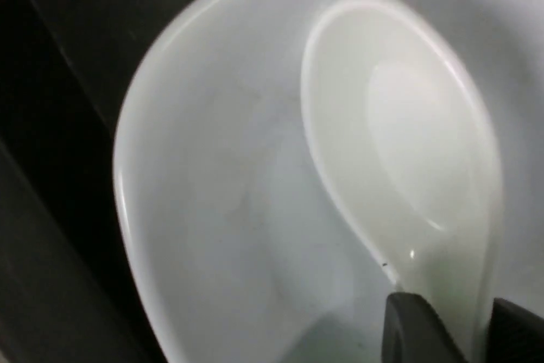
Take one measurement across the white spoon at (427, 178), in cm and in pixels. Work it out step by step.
True span: about 4.3 cm
Edges: (343, 217), (497, 147)
Span in the image = sqrt((497 - 343)^2 + (217 - 147)^2) = 169 px
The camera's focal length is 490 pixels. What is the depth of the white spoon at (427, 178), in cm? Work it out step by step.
Distance = focal length * true span / span in the image = 490 * 4.3 / 169 = 12.5 cm
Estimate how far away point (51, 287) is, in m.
0.09
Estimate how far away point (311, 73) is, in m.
0.12
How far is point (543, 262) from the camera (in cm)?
13.8
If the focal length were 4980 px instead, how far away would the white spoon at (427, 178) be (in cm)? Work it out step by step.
Distance = focal length * true span / span in the image = 4980 * 4.3 / 169 = 126.7 cm
